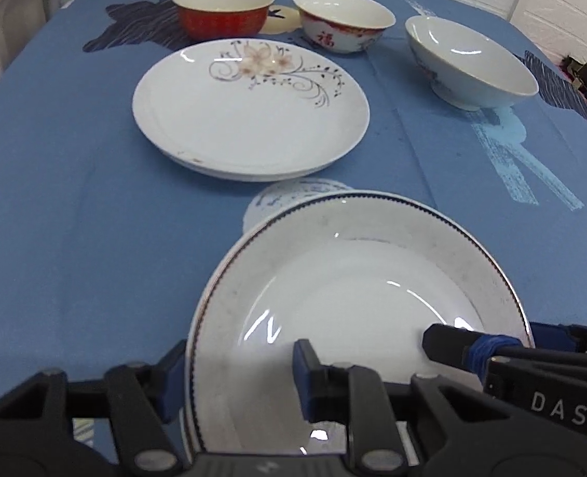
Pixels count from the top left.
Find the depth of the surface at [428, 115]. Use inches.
about 14 in
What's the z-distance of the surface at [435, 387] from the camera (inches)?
about 3 in
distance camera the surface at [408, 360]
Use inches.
about 7 in
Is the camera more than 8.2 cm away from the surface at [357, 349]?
yes
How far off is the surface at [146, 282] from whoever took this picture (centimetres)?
about 21 cm
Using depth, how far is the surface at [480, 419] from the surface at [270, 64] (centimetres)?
about 33 cm
